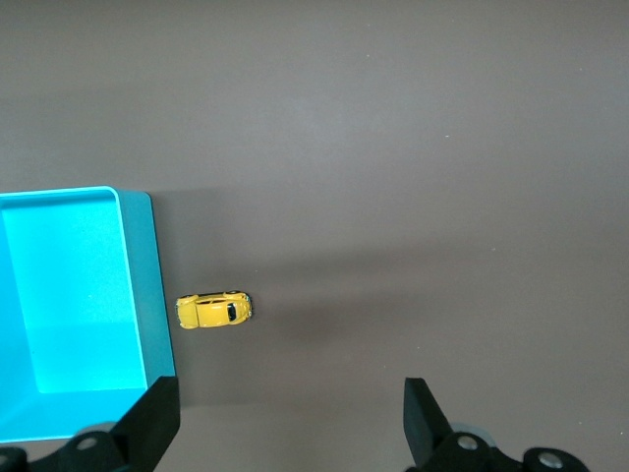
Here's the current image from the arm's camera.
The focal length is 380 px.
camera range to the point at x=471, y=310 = 55.9 centimeters
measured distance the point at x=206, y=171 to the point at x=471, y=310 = 43.2 centimeters
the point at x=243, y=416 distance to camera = 59.7 centimeters
